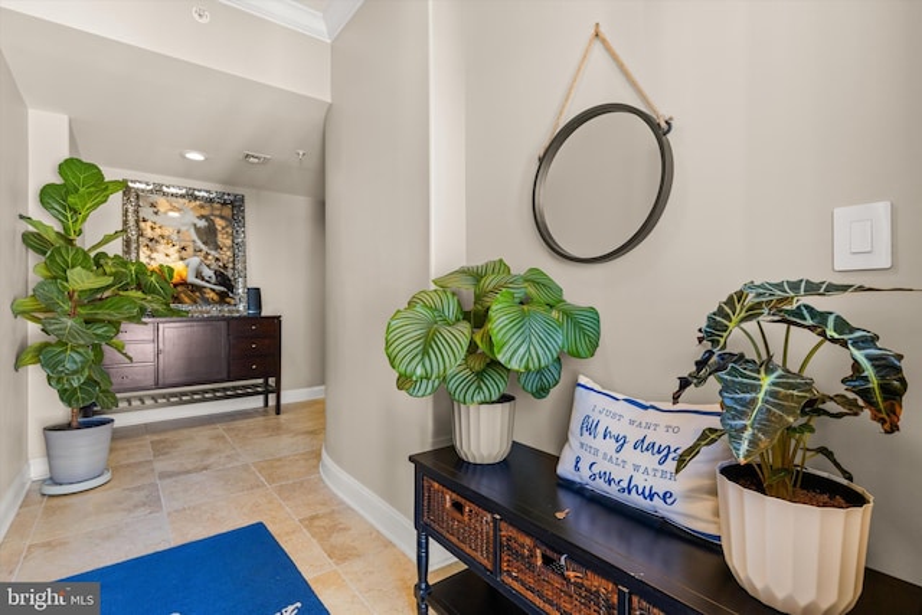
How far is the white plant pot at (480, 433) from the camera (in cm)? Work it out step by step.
Edges: (485, 403), (485, 464)
Physical size ≈ 19.9 cm
Size in the image = 464 - 403 = 61 px
Focal length ≈ 450 px
Depth = focal length * physical size / size in the image = 450 * 19.9 / 61 = 146.8 cm
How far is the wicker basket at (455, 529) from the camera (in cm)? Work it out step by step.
Edges: (425, 478), (491, 571)
Physical size ≈ 34.3 cm
Size in the image = sqrt((491 - 425)^2 + (571 - 478)^2) = 114 px
Depth = focal length * physical size / size in the image = 450 * 34.3 / 114 = 135.4 cm
